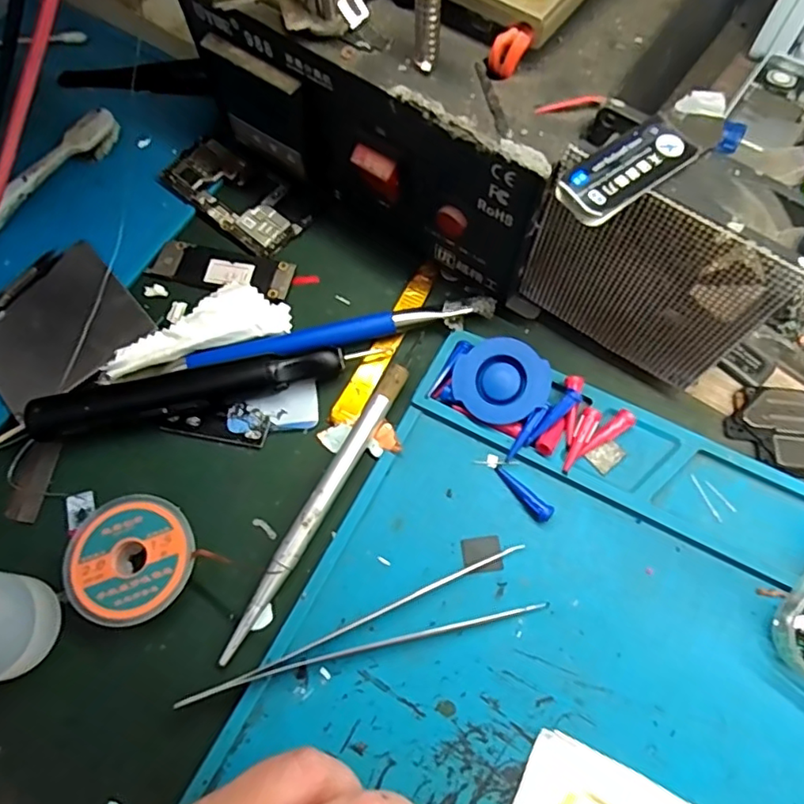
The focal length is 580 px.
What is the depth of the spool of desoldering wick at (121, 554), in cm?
21.8
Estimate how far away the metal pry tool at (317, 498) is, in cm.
22.3
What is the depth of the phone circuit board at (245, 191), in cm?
28.1
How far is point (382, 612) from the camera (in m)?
0.203
